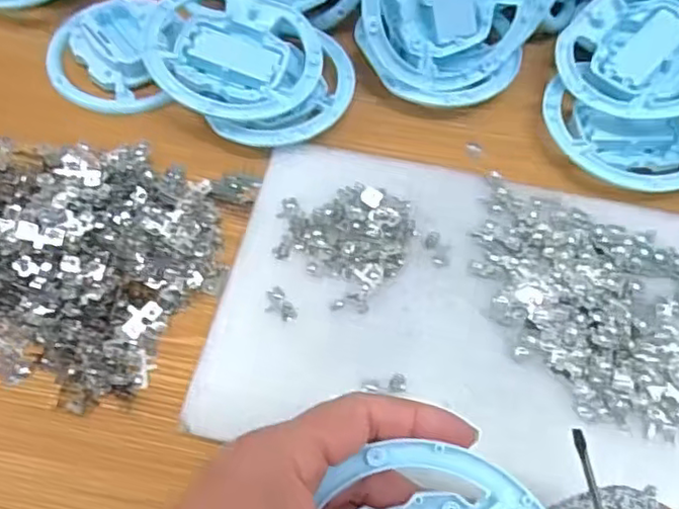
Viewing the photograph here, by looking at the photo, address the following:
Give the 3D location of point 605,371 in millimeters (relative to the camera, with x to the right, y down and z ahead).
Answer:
(133, 59, 335)

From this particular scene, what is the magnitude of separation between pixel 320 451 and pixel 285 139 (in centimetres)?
22.2

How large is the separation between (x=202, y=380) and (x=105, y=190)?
0.13 meters

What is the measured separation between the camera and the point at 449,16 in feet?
1.36

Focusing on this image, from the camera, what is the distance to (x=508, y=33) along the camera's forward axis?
0.42 meters

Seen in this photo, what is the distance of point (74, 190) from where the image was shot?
0.36 meters

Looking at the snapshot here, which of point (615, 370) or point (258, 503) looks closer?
point (258, 503)

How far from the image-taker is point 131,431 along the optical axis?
1.026 ft

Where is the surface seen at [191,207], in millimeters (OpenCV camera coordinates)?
(-85, -27, 378)

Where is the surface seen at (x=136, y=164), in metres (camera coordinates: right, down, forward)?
(-0.121, -0.053, 0.389)

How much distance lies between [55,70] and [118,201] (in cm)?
13.6

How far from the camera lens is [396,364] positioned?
332mm

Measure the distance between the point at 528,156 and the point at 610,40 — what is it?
88mm

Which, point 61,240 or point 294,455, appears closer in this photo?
point 294,455

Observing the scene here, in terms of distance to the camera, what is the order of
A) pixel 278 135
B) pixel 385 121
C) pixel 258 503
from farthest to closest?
1. pixel 385 121
2. pixel 278 135
3. pixel 258 503

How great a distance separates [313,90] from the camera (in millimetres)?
409

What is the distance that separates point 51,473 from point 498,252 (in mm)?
257

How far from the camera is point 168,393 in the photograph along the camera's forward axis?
326 mm

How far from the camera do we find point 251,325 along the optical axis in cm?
33.4

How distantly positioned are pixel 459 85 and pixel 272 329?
0.669ft

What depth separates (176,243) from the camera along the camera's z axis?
36.0 centimetres

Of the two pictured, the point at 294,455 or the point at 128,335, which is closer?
the point at 294,455

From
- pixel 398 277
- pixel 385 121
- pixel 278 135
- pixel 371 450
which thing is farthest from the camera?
pixel 385 121
